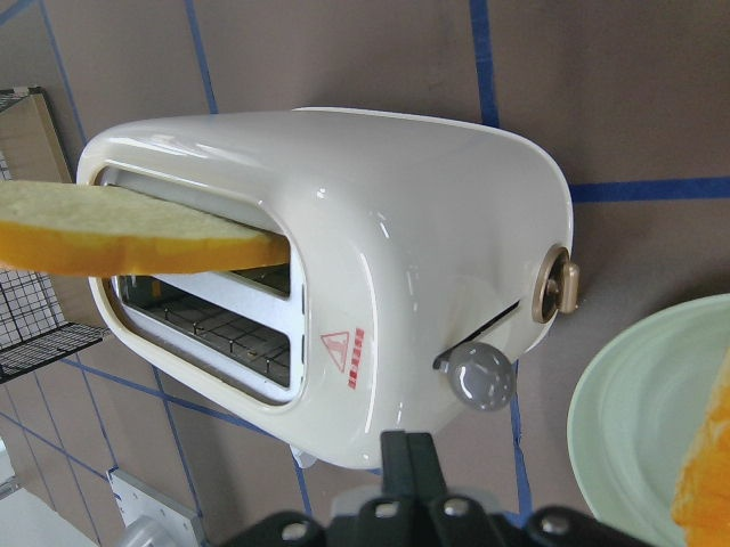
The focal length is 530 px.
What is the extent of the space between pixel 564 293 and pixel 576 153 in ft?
0.259

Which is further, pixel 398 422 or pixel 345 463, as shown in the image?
pixel 345 463

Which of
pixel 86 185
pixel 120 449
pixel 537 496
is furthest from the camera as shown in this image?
pixel 120 449

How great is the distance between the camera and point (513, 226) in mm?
228

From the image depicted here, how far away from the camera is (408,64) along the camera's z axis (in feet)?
1.054

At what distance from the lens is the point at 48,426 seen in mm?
1077

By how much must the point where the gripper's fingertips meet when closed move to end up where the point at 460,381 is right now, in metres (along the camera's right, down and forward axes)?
(0.019, -0.022, 0.020)

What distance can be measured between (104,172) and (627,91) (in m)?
0.262

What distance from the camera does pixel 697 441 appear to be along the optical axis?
0.258m

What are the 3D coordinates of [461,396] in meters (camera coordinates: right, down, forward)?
(0.031, 0.043, 0.181)

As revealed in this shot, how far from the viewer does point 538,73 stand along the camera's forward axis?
27.8cm

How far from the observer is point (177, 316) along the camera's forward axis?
28.6cm

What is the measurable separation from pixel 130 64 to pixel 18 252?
15.68 inches

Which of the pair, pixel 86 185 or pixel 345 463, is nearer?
pixel 345 463

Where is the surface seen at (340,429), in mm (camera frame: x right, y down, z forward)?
(-12, 61, 203)

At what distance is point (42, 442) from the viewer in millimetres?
1150

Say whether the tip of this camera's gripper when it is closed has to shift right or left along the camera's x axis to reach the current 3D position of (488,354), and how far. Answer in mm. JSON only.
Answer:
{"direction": "right", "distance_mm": 28}

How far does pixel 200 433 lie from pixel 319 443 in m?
0.505

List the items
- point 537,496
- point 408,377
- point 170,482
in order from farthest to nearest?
point 170,482 → point 537,496 → point 408,377

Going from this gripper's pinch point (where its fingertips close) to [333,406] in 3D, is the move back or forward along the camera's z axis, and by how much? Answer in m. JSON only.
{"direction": "forward", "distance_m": 0.041}

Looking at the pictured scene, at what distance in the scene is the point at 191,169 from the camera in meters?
0.219

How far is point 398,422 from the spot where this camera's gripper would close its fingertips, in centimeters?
3.1

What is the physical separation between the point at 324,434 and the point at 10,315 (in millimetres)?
786

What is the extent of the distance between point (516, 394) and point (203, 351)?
0.206 metres

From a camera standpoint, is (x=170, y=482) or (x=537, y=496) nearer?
(x=537, y=496)

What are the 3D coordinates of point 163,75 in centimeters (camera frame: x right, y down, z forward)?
(-18.5, -17.3, 46.8)

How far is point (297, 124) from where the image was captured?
260 millimetres
